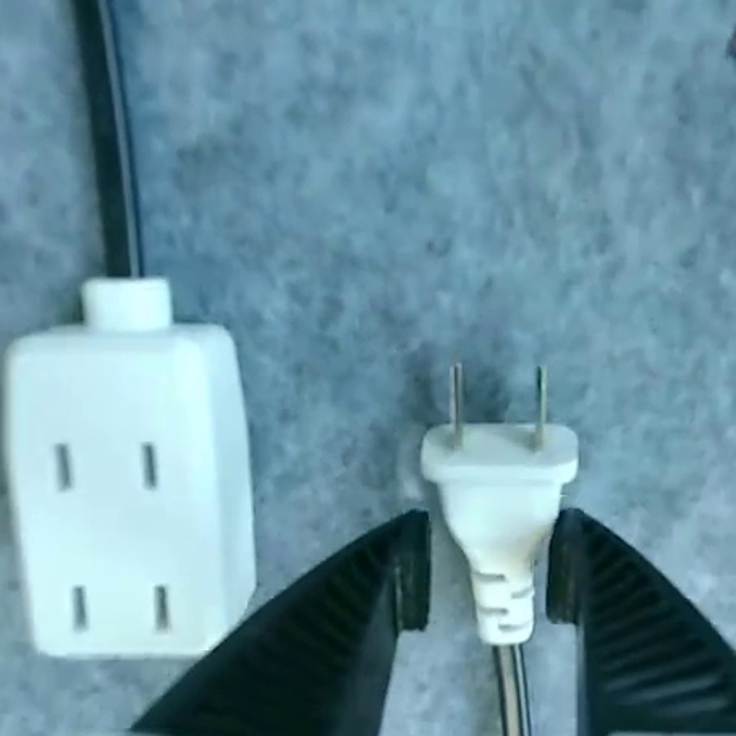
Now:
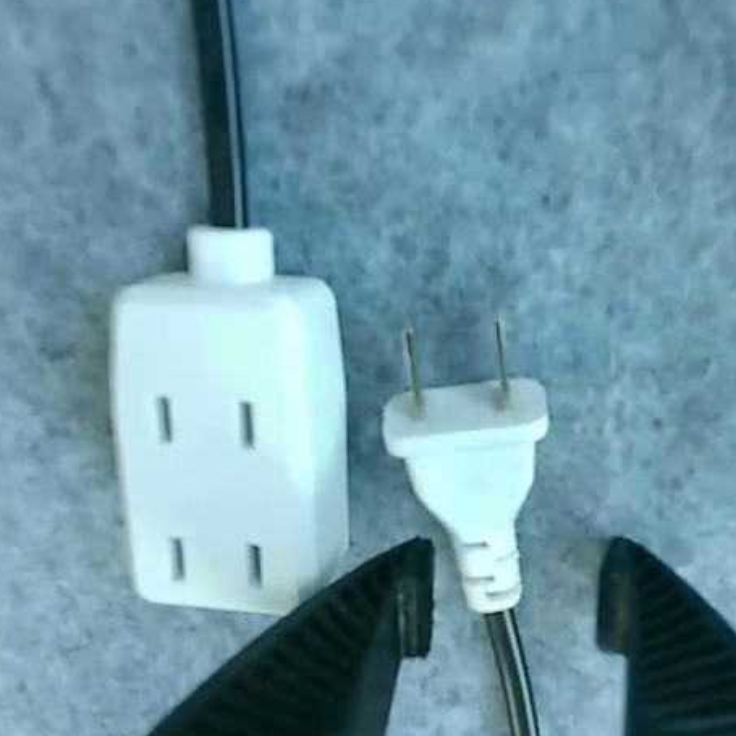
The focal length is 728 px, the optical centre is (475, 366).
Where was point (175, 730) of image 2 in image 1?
on the gripper
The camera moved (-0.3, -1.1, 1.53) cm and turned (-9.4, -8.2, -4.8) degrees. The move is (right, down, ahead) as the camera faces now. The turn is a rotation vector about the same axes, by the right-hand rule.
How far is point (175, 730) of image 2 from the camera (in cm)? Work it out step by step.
Match in image 1: it moves with the camera, so can't triangulate
Depth by eye ~ 8.4 cm
